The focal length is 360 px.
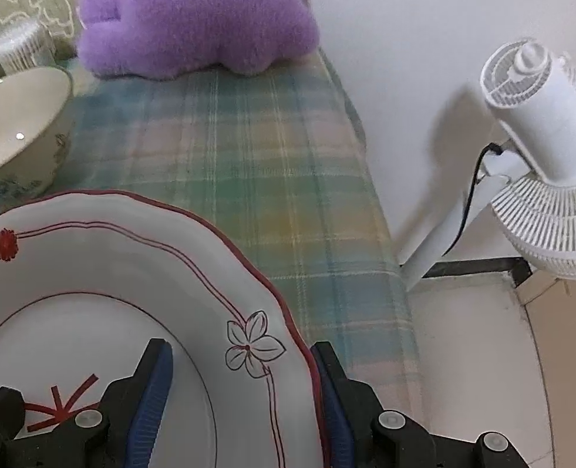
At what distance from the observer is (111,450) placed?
0.061m

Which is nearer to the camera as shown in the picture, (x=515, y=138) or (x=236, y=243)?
(x=236, y=243)

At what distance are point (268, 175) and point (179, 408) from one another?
169 millimetres

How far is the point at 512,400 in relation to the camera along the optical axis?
2.789ft

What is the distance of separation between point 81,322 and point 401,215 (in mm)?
693

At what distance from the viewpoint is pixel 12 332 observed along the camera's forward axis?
0.112 meters

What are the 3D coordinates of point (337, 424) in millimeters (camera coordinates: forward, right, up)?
(80, 13, -46)

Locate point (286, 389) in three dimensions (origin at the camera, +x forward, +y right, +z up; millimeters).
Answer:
(93, 0, -43)

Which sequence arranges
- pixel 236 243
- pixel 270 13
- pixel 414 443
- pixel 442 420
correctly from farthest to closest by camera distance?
pixel 442 420 > pixel 270 13 > pixel 236 243 > pixel 414 443

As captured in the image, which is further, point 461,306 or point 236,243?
point 461,306

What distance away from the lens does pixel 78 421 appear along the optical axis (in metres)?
0.065

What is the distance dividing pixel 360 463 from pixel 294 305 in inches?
5.11

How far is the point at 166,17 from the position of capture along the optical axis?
0.257 meters

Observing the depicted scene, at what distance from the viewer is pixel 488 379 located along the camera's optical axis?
0.885m

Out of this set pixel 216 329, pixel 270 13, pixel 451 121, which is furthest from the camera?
pixel 451 121

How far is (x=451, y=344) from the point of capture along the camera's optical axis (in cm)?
93.8

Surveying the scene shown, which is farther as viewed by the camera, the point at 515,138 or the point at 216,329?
the point at 515,138

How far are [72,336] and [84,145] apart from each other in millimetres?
194

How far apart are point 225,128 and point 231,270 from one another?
0.186 metres

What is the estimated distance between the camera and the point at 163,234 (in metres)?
0.116

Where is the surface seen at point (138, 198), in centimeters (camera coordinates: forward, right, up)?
(12.0, -5.3, 1.3)

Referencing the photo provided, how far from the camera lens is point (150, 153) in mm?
250

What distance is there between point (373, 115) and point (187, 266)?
1.517ft
